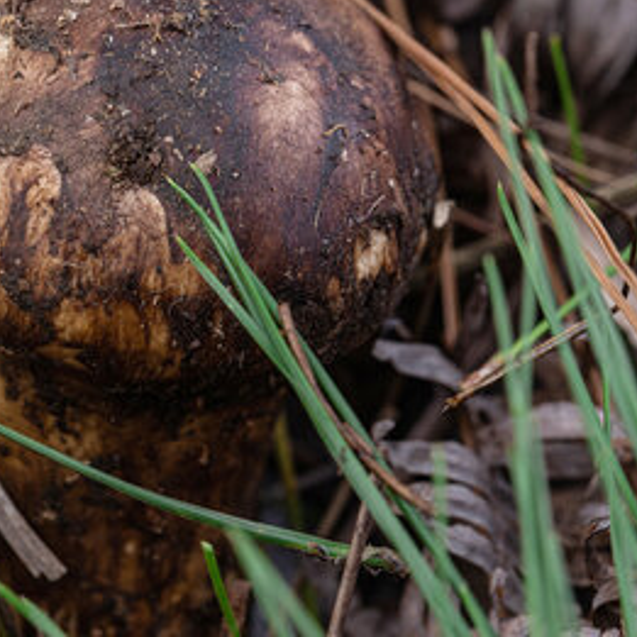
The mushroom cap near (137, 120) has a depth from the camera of 18 centimetres.
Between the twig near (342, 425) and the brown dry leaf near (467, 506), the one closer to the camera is the twig.
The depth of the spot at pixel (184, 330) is 18 centimetres.
